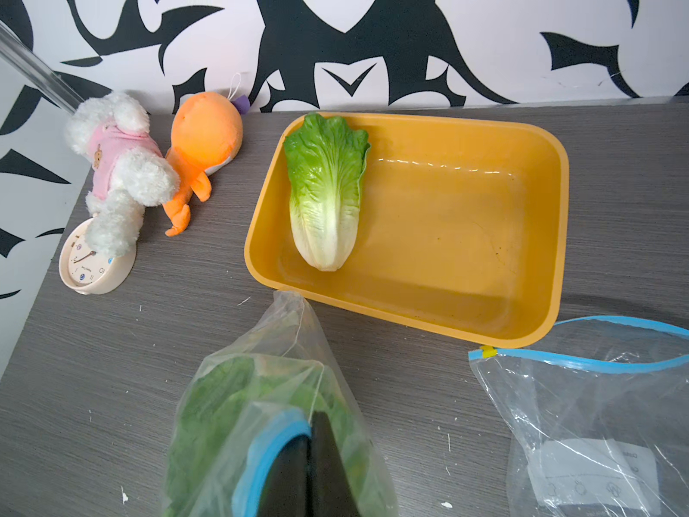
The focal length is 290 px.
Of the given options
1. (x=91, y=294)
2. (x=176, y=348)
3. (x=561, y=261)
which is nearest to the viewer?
(x=561, y=261)

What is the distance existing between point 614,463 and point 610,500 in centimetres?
3.1

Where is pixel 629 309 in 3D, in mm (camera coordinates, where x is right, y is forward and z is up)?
(312, 355, -53)

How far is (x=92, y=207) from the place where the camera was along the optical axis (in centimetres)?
46.9

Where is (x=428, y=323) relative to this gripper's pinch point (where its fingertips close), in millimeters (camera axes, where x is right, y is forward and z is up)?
(93, 213, -11)

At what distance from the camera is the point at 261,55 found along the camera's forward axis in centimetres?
44.3

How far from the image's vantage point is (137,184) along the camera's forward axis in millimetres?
371

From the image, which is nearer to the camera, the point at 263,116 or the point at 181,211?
the point at 181,211

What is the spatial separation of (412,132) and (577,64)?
0.232 m

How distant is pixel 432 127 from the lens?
1.255ft

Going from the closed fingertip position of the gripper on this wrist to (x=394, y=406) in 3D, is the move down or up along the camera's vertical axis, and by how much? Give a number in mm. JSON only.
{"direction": "down", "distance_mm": 114}

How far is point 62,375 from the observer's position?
42.9cm

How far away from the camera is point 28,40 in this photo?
45.5 cm

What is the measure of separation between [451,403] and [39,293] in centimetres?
70.8

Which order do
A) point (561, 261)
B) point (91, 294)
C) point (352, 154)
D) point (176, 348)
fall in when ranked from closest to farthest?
point (561, 261)
point (352, 154)
point (176, 348)
point (91, 294)

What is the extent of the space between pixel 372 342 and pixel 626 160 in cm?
38.6

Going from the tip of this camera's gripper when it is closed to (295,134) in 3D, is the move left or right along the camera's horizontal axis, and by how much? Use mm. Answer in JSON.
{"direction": "left", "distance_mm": 53}

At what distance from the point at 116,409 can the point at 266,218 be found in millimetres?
353

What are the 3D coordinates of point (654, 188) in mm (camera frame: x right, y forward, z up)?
(368, 390, 78)

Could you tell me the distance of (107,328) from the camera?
44.2 centimetres

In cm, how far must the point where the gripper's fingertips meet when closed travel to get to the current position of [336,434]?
1.0

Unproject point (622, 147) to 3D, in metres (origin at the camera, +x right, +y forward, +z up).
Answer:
(0.352, 0.412, 0.133)

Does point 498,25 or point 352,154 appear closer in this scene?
point 352,154

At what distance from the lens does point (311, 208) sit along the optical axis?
34.7 cm

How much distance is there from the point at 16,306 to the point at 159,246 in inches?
13.59

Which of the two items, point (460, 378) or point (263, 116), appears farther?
point (263, 116)

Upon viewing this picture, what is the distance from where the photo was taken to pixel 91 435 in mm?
394
